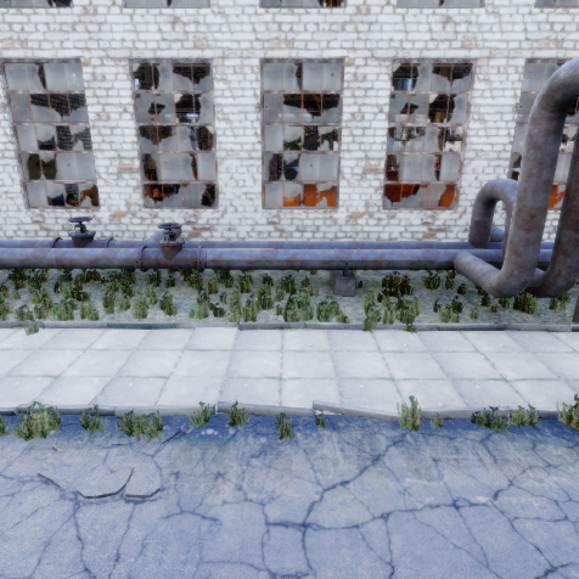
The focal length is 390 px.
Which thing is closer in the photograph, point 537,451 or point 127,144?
point 537,451

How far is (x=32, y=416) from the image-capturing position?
5.49 meters

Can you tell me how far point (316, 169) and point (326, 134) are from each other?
2836 mm

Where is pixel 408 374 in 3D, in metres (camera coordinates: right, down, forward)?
(2.16, 1.52, 7.23)

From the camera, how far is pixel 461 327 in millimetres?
8928

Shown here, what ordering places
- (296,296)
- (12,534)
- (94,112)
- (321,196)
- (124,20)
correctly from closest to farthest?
(12,534) < (296,296) < (124,20) < (94,112) < (321,196)

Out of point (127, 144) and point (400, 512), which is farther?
point (127, 144)

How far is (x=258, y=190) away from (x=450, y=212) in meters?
7.27

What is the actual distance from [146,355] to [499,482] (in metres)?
6.21

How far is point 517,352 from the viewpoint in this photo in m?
7.97

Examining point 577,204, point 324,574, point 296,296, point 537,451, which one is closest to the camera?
point 324,574

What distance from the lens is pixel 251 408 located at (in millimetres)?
6025

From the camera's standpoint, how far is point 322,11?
40.5 feet

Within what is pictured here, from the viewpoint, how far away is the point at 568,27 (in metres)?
12.5

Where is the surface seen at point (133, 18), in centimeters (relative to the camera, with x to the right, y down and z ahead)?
(-520, -902, 1240)

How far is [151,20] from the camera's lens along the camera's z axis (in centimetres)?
1241

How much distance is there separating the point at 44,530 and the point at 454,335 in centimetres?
785

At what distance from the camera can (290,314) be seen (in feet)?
30.0

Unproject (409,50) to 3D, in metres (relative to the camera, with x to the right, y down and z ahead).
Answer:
(4.03, -8.08, 12.74)

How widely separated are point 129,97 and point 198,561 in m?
14.0

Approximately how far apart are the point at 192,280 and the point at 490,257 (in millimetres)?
8421

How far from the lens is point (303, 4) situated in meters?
19.9
